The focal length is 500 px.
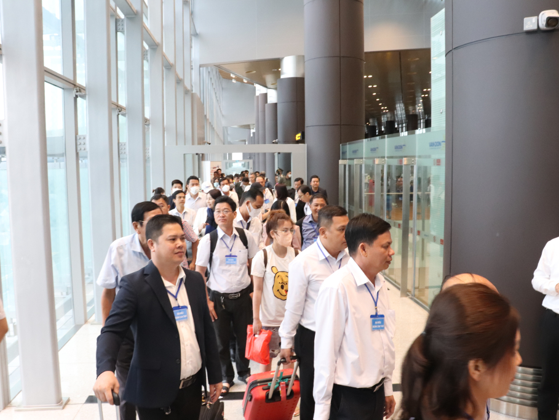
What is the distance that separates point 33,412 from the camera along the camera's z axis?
446cm

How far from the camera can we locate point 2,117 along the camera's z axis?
4548mm

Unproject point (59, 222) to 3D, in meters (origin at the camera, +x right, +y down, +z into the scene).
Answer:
(-2.91, 0.17, 6.62)

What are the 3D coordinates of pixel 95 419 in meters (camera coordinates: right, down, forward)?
(-1.60, 1.81, 4.35)

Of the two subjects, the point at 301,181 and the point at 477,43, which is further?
the point at 301,181

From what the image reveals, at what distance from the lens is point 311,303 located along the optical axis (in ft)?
11.2

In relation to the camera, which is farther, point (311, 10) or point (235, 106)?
point (235, 106)

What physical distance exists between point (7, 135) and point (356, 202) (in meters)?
9.11

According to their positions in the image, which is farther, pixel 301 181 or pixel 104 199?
pixel 301 181

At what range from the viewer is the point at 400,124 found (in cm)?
5695

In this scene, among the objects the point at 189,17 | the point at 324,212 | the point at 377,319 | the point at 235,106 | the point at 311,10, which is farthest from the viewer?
the point at 235,106

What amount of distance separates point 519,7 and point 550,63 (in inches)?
21.1

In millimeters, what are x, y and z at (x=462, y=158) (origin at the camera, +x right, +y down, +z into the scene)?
(1672, -470, 4622)

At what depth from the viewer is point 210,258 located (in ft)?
16.3

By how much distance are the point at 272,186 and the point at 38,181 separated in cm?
1670

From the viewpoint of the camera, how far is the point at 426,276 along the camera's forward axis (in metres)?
7.99

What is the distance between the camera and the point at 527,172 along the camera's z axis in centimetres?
423

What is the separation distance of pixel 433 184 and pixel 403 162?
4.03ft

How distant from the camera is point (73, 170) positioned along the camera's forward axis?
670cm

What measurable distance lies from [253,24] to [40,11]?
19192mm

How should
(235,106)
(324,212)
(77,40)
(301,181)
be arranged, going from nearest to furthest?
(324,212) < (77,40) < (301,181) < (235,106)

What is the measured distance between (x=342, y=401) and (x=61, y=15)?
6.25 metres

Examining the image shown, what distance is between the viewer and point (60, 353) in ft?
20.2
